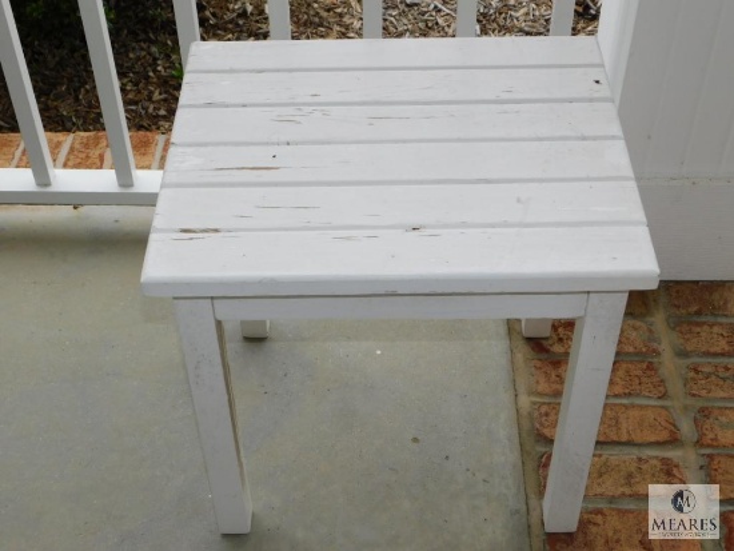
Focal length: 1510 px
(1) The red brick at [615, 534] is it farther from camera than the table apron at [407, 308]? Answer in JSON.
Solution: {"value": true}
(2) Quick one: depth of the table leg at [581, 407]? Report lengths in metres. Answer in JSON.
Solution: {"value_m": 1.58}
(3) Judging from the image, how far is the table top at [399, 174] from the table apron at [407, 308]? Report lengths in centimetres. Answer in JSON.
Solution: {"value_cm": 16}
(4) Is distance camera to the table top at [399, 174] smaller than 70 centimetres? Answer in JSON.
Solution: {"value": false}
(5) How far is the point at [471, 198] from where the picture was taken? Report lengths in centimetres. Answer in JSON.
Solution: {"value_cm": 153}
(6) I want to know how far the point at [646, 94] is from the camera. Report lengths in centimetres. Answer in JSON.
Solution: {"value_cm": 189}
